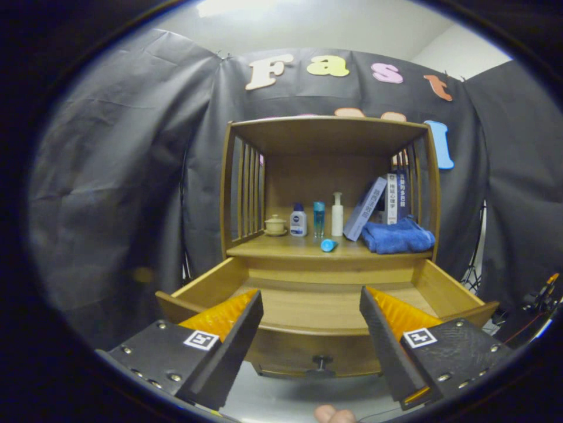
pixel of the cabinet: (328, 194)
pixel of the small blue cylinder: (328, 244)
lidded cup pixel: (275, 225)
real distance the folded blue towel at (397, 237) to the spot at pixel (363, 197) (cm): 32.0
